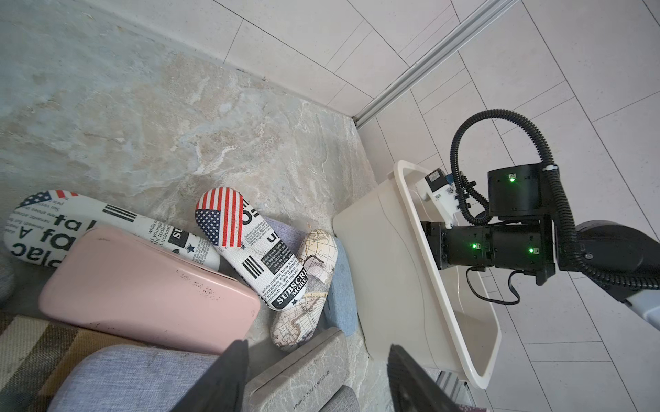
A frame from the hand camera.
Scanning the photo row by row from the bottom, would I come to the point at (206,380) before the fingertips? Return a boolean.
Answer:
True.
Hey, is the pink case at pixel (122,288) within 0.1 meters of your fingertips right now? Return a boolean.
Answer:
False
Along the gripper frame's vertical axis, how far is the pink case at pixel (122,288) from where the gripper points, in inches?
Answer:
1.7 inches down.
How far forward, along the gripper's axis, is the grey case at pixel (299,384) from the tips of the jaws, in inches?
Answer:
3.2 inches.
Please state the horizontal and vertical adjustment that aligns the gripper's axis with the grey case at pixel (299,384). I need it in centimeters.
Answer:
2.3 centimeters to the left / 17.4 centimeters down.
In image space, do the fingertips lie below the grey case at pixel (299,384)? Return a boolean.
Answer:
False.
